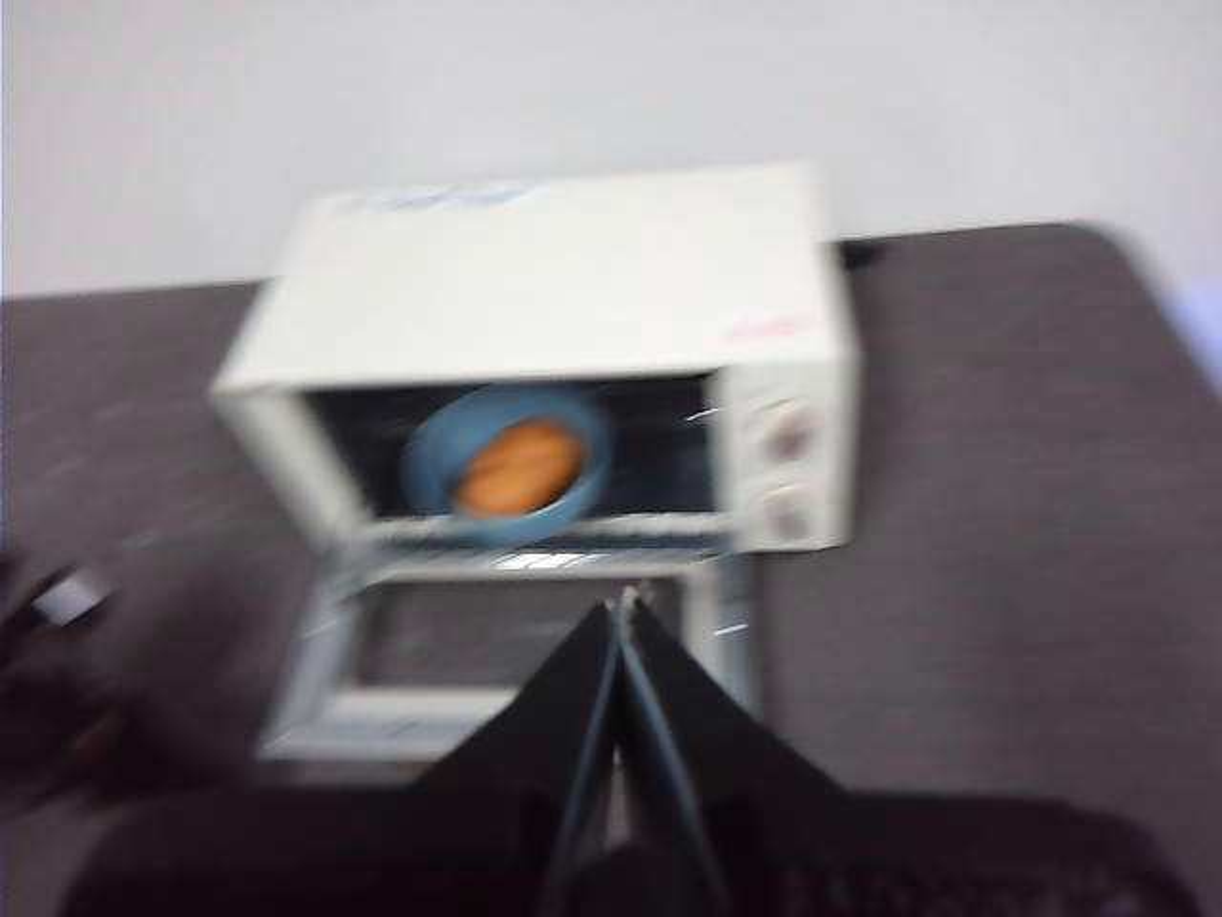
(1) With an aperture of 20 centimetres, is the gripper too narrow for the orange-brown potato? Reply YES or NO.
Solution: NO
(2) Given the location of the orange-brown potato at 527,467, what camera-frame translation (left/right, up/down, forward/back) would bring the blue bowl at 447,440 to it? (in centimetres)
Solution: right 5.7 centimetres, down 1.7 centimetres, back 3.7 centimetres
